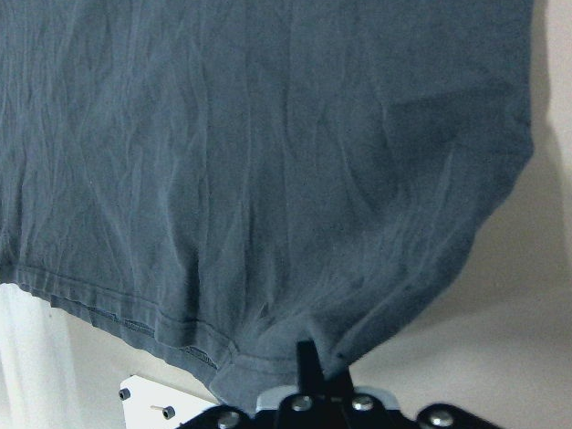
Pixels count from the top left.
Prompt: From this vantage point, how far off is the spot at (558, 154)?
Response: 0.169 m

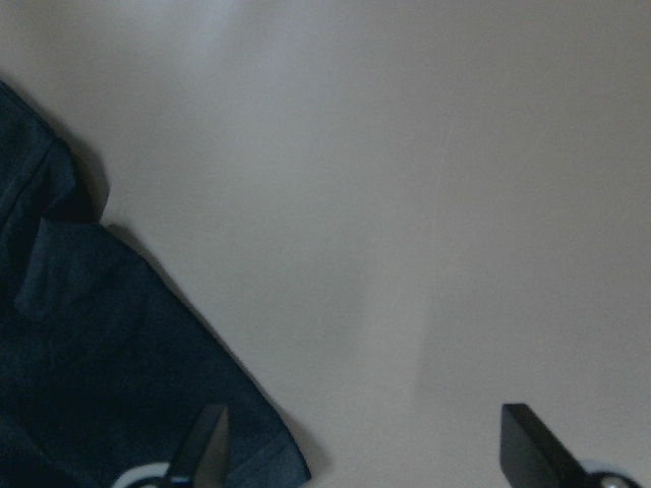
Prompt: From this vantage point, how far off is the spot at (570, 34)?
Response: 0.268 m

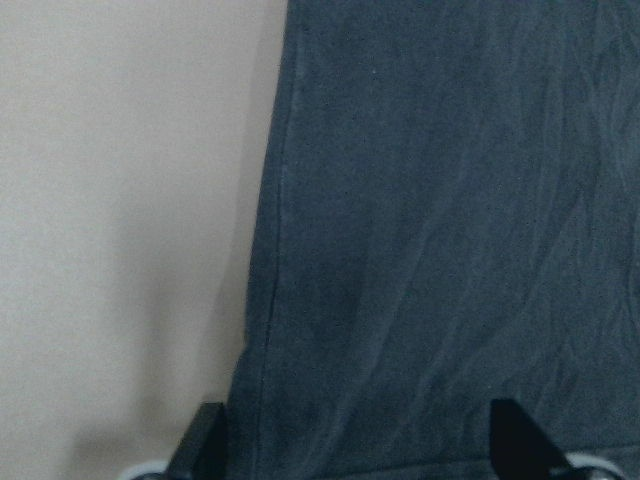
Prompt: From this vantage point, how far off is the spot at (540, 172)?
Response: 0.232 m

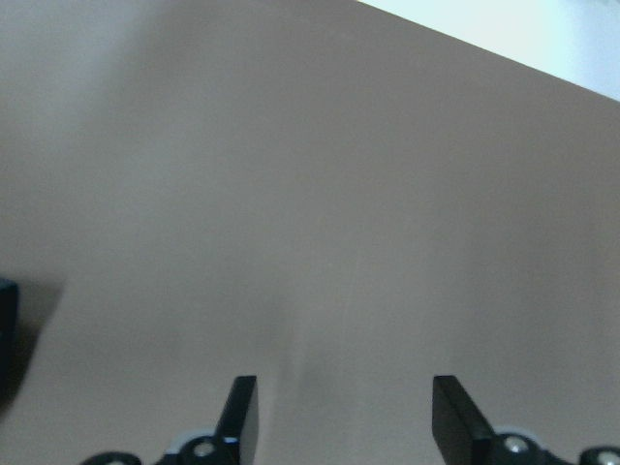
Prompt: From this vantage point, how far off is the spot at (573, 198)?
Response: 0.311 m

